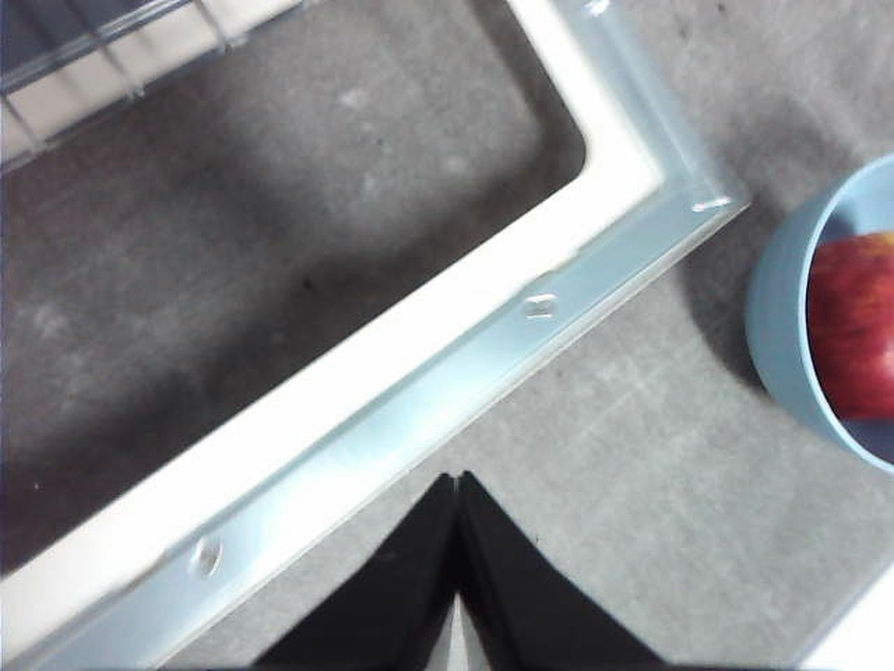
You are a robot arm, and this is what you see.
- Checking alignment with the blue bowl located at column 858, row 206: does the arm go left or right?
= right
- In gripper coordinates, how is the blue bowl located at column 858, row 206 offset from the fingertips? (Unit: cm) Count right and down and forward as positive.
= (+16.8, -2.8, +16.5)
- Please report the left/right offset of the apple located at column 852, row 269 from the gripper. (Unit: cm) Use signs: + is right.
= +14.2
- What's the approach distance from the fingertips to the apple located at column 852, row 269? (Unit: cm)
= 11.9
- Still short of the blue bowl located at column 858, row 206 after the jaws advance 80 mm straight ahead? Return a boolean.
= true
